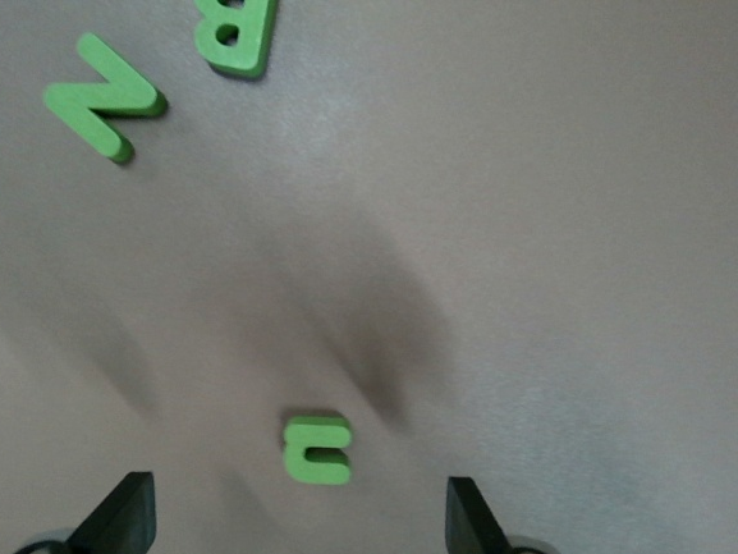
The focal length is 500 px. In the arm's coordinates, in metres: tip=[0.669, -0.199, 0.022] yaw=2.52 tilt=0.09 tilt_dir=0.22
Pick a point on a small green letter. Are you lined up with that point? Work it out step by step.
Small green letter: pixel (317, 448)
Spot straight below the gripper: (307, 473)
Offset right in the picture ≈ 0.003 m
Offset up in the picture ≈ 0.006 m
Picture right, in the arm's axes = (cos(yaw), sin(yaw)) = (cos(2.52), sin(2.52)) = (-0.813, 0.582)
Picture up, in the arm's axes = (-sin(yaw), cos(yaw)) = (-0.582, -0.813)
Move = offset right × picture right + offset up × picture up = 0.003 × (-0.813, 0.582) + 0.006 × (-0.582, -0.813) = (-0.006, -0.003) m
New position = tip + move = (0.669, -0.199) + (-0.006, -0.003) = (0.663, -0.202) m
Distance to move = √((-0.006)² + (-0.003)²) = 0.007 m
Lined up (within 0.02 m)? 0.007 < 0.02, so yes
